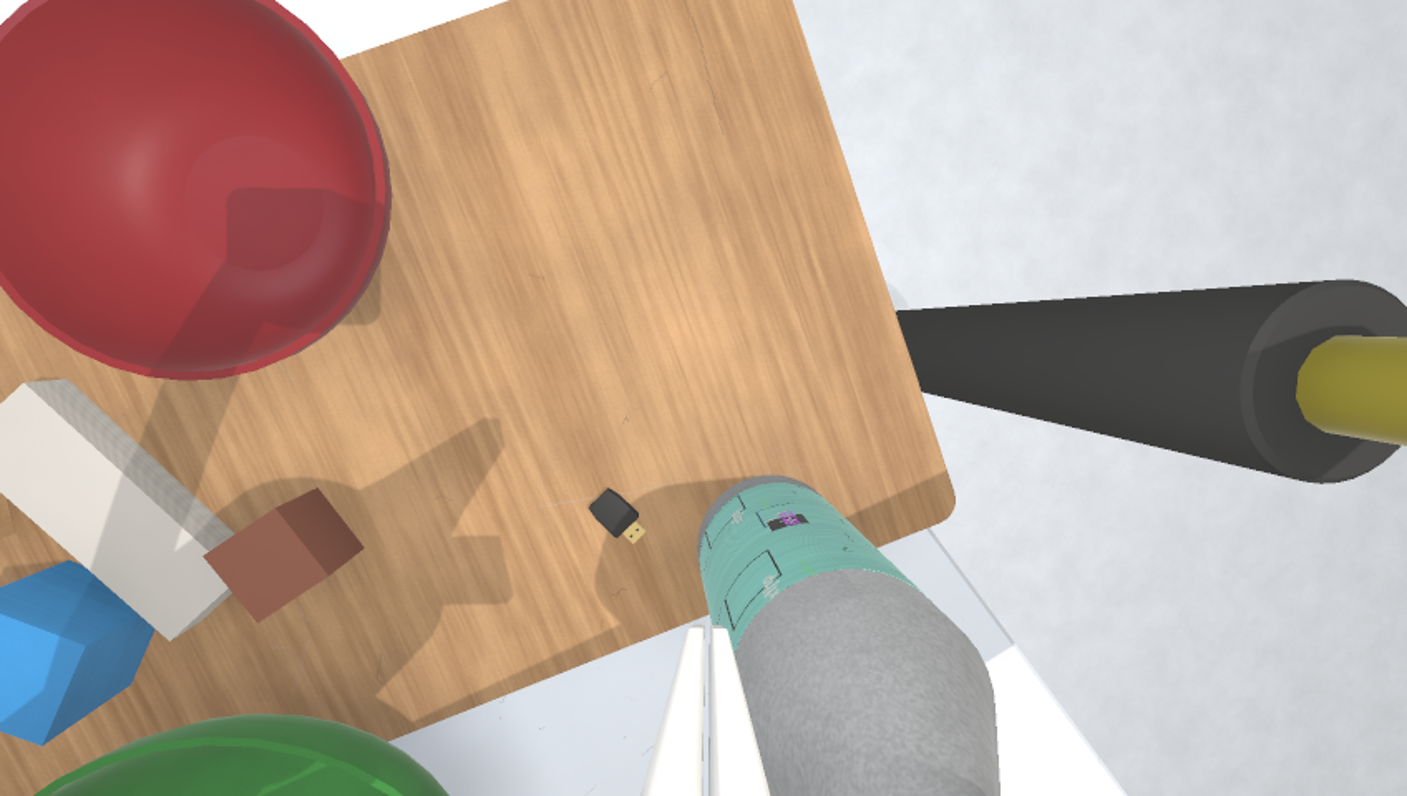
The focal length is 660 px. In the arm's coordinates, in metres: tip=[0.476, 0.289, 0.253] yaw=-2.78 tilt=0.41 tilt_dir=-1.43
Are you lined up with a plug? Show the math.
Plug: pixel (618, 516)
Going straight down, the gripper lands at: (666, 431)
Offset right in the image ≈ -0.021 m
Offset up in the image ≈ -0.035 m
Image right, in the arm's axes = (cos(yaw), sin(yaw)) = (cos(-2.78), sin(-2.78)) = (-0.935, -0.354)
Image up, in the arm's axes = (-sin(yaw), cos(yaw)) = (0.354, -0.935)
Move = offset right × image right + offset up × image up = -0.021 × (-0.935, -0.354) + (-0.035) × (0.354, -0.935) = (0.007, 0.040) m
Goal = tip + move = (0.476, 0.289) + (0.007, 0.040) = (0.483, 0.329) m
Distance to move = √(0.007² + 0.040²) = 0.041 m
Lined up (within 0.02 m)? 0.041 ≥ 0.02, so no
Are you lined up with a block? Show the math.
Block: pixel (110, 504)
Going straight down, the gripper lands at: (666, 431)
Offset right in the image ≈ -0.211 m
Offset up in the image ≈ -0.025 m
Image right, in the arm's axes = (cos(yaw), sin(yaw)) = (cos(-2.78), sin(-2.78)) = (-0.935, -0.354)
Image up, in the arm's axes = (-sin(yaw), cos(yaw)) = (0.354, -0.935)
Move = offset right × image right + offset up × image up = -0.211 × (-0.935, -0.354) + (-0.025) × (0.354, -0.935) = (0.188, 0.098) m
Goal = tip + move = (0.476, 0.289) + (0.188, 0.098) = (0.664, 0.387) m
Distance to move = √(0.188² + 0.098²) = 0.212 m
Lined up (within 0.02 m)? 0.212 ≥ 0.02, so no
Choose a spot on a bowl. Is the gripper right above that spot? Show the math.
Bowl: pixel (185, 183)
Going straight down, the gripper lands at: (666, 431)
Offset right in the image ≈ -0.185 m
Offset up in the image ≈ 0.098 m
Image right, in the arm's axes = (cos(yaw), sin(yaw)) = (cos(-2.78), sin(-2.78)) = (-0.935, -0.354)
Image up, in the arm's axes = (-sin(yaw), cos(yaw)) = (0.354, -0.935)
Move = offset right × image right + offset up × image up = -0.185 × (-0.935, -0.354) + 0.098 × (0.354, -0.935) = (0.208, -0.026) m
Goal = tip + move = (0.476, 0.289) + (0.208, -0.026) = (0.684, 0.263) m
Distance to move = √(0.208² + (-0.026)²) = 0.210 m
Lined up (within 0.02 m)? 0.210 ≥ 0.02, so no
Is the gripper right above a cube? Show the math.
Cube: pixel (284, 554)
Going straight down, the gripper lands at: (666, 431)
Offset right in the image ≈ -0.142 m
Offset up in the image ≈ -0.041 m
Image right, in the arm's axes = (cos(yaw), sin(yaw)) = (cos(-2.78), sin(-2.78)) = (-0.935, -0.354)
Image up, in the arm's axes = (-sin(yaw), cos(yaw)) = (0.354, -0.935)
Move = offset right × image right + offset up × image up = -0.142 × (-0.935, -0.354) + (-0.041) × (0.354, -0.935) = (0.118, 0.089) m
Goal = tip + move = (0.476, 0.289) + (0.118, 0.089) = (0.594, 0.378) m
Distance to move = √(0.118² + 0.089²) = 0.148 m
Lined up (within 0.02 m)? 0.148 ≥ 0.02, so no
